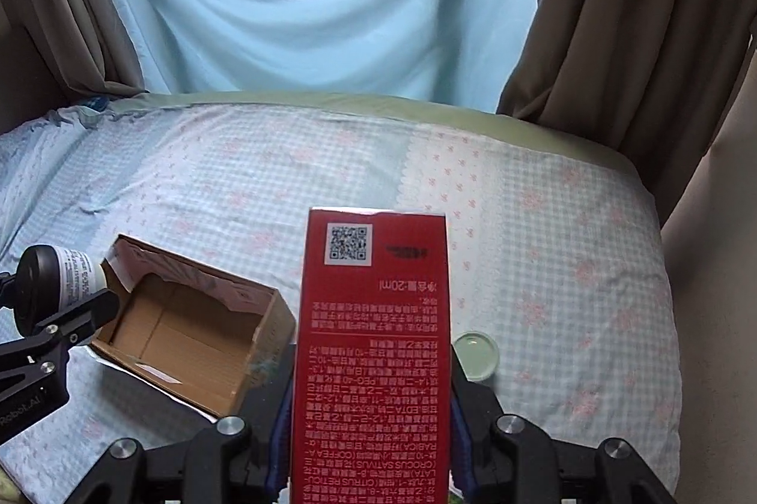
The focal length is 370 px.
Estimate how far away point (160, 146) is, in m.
0.753
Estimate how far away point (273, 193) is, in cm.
63.9
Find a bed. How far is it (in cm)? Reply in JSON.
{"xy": [577, 236], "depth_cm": 54.4}
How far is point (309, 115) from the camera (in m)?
0.742
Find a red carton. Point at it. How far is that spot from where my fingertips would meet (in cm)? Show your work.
Where the fingertips would meet: pixel (369, 364), depth ≈ 12.9 cm
Red carton: pixel (369, 386), depth ≈ 8.6 cm
Ahead = object depth - fingertip depth = 8.6 - 12.9 = -4.3 cm
Right of the fingertips ≈ 0.0 cm
Down from the fingertips ≈ -0.6 cm
Distance = √(ahead² + right² + down²) = √((-4.3)² + 0.0² + (-0.6)²) = 4.3 cm
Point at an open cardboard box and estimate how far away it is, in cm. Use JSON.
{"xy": [189, 332], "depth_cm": 50.9}
